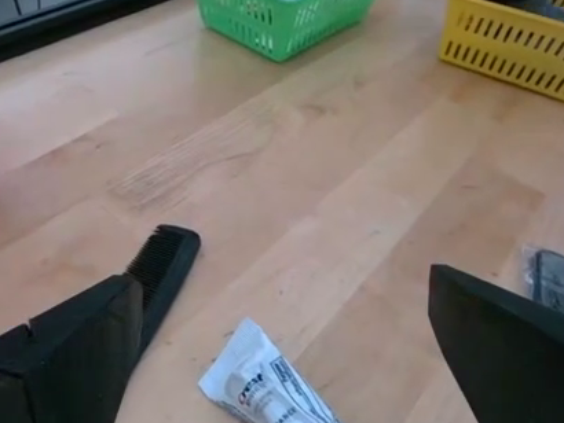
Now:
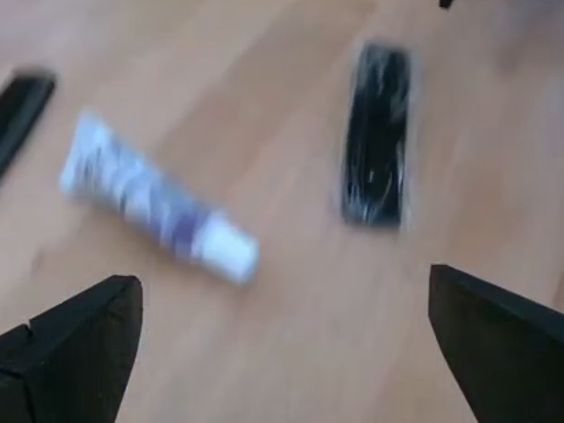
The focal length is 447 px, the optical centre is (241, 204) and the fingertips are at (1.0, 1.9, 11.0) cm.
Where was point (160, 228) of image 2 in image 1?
out of view
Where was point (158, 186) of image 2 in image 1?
out of view
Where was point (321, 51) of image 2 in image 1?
[484, 252]
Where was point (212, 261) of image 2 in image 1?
out of view
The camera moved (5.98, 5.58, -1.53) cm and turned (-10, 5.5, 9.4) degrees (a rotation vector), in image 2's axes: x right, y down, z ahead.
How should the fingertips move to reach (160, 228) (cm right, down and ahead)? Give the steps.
Same point in image 1: out of view, so can't triangulate
Depth by eye ~ 17.5 cm
Right of the camera = (x - centre x) * depth / focal length = (160 - 241) * 17.5 / 447 = -3.2 cm
Down from the camera = (y - centre y) * depth / focal length = (228 - 204) * 17.5 / 447 = 0.9 cm
Offset = (right, down, depth) - fingertips = (-3.2, 0.9, 17.5) - (1.0, 1.9, 11.0) = (-4.2, -1.0, 6.5) cm
Between the fingers? no
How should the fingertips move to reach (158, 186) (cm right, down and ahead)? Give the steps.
Same point in image 1: out of view, so can't triangulate
Depth by eye ~ 18.6 cm
Right of the camera = (x - centre x) * depth / focal length = (158 - 241) * 18.6 / 447 = -3.5 cm
Down from the camera = (y - centre y) * depth / focal length = (186 - 204) * 18.6 / 447 = -0.7 cm
Offset = (right, down, depth) - fingertips = (-3.5, -0.7, 18.6) - (1.0, 1.9, 11.0) = (-4.5, -2.6, 7.6) cm
Between the fingers? no
